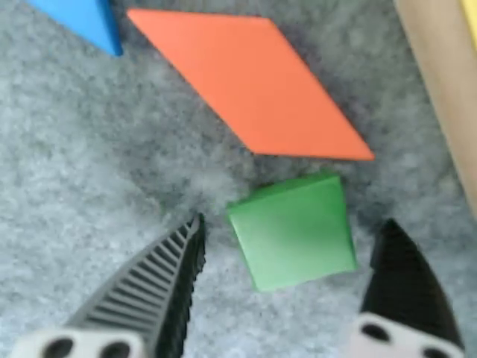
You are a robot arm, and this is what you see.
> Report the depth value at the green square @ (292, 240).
4.0 in
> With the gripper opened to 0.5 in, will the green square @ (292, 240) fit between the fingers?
no
